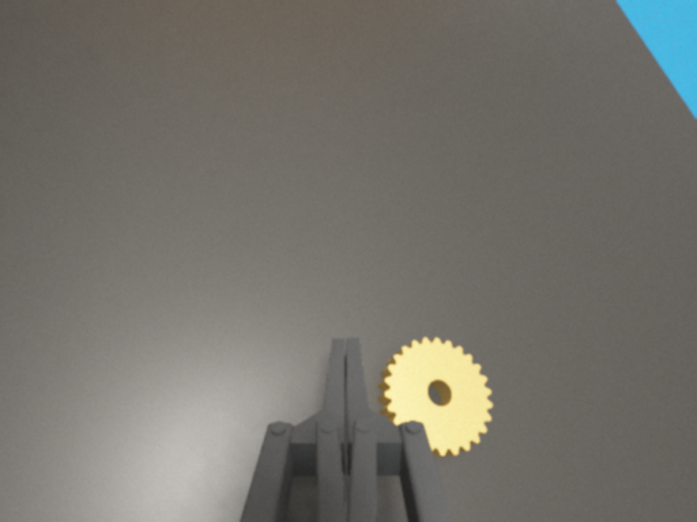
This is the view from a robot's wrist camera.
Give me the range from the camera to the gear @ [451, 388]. Depth: 198 mm.
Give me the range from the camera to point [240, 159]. Depth: 250 mm.
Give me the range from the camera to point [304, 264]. Depth: 227 mm.
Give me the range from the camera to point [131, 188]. Depth: 225 mm.
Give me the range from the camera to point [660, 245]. Depth: 296 mm.
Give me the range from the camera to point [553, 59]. Depth: 384 mm.
